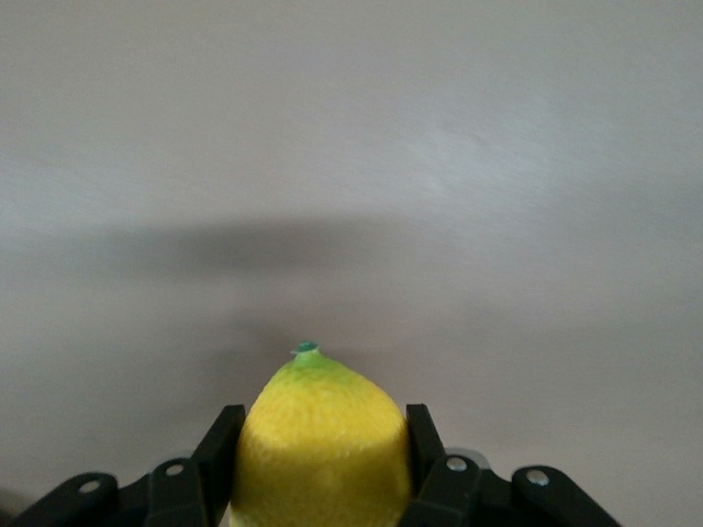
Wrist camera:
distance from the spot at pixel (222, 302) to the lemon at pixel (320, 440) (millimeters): 144
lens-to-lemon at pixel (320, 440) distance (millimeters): 124
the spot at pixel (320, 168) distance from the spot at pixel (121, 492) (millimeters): 174
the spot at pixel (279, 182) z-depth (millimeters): 237
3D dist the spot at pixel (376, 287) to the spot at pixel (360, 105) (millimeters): 100
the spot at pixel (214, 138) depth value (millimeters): 235
